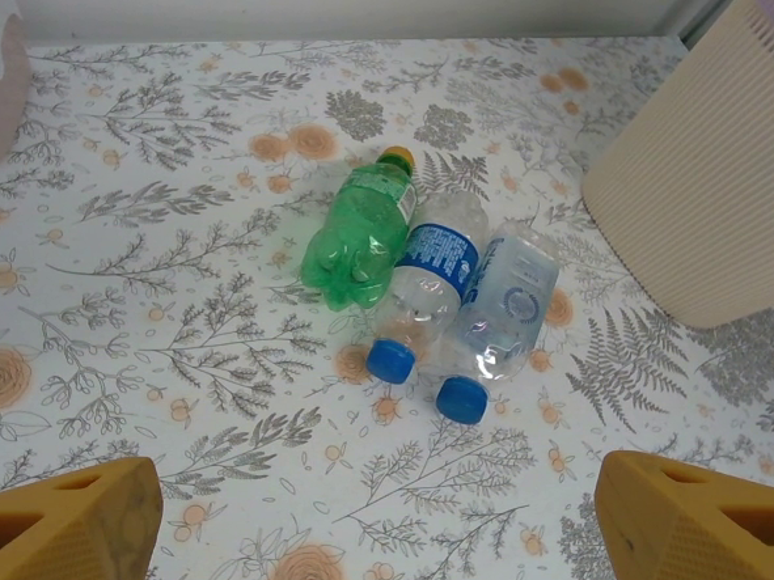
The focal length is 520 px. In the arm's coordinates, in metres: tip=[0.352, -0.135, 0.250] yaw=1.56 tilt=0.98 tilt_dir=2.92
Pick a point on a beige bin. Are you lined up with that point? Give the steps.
Beige bin: pixel (701, 170)
Going straight down, the gripper lands at: (260, 543)
Error right in the image ≈ 0.307 m
Error up in the image ≈ 0.256 m
Image right, in the arm's axes = (cos(yaw), sin(yaw)) = (cos(1.56), sin(1.56)) = (0.011, 1.000)
Image up, in the arm's axes = (-sin(yaw), cos(yaw)) = (-1.000, 0.011)
Move = error right × image right + error up × image up = 0.307 × (0.011, 1.000) + 0.256 × (-1.000, 0.011) = (-0.253, 0.310) m
Target = tip + move = (0.352, -0.135) + (-0.253, 0.310) = (0.099, 0.175) m
Length of the move = √((-0.253)² + 0.310²) = 0.400 m
Lined up (within 0.02 m)? 0.400 ≥ 0.02, so no
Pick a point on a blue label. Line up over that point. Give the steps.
Blue label: pixel (439, 252)
Going straight down, the gripper lands at: (260, 543)
Error right in the image ≈ 0.103 m
Error up in the image ≈ 0.183 m
Image right, in the arm's axes = (cos(yaw), sin(yaw)) = (cos(1.56), sin(1.56)) = (0.011, 1.000)
Image up, in the arm's axes = (-sin(yaw), cos(yaw)) = (-1.000, 0.011)
Move = error right × image right + error up × image up = 0.103 × (0.011, 1.000) + 0.183 × (-1.000, 0.011) = (-0.182, 0.105) m
Target = tip + move = (0.352, -0.135) + (-0.182, 0.105) = (0.170, -0.030) m
Length of the move = √((-0.182)² + 0.105²) = 0.210 m
Lined up already (within 0.02 m)? 0.210 ≥ 0.02, so no
